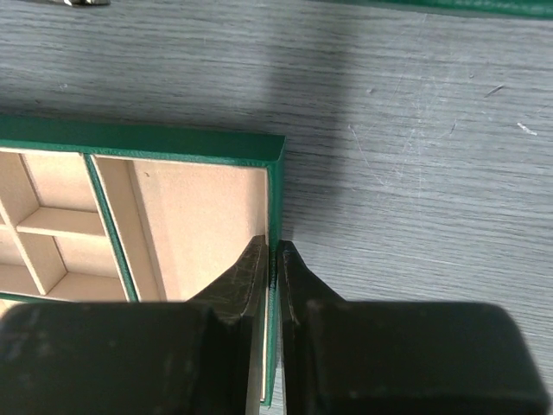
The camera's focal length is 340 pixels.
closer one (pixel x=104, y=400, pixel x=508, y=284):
pixel x=104, y=400
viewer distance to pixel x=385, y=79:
120 millimetres
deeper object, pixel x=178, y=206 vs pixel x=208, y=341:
pixel x=178, y=206
